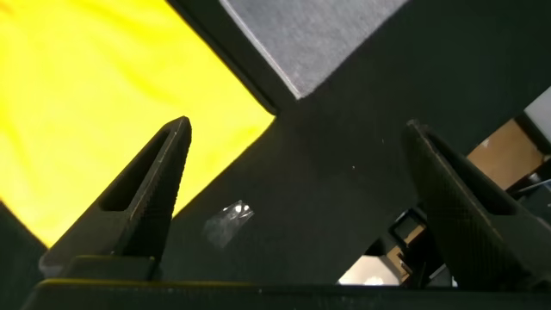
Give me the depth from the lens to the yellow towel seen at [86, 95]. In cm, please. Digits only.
29.6
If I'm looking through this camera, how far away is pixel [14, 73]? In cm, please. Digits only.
29.0
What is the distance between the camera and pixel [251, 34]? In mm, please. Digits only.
298
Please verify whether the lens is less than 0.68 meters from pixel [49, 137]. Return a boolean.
true
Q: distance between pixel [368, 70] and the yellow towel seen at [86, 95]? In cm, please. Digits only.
30.8
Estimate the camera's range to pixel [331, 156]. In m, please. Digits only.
0.319
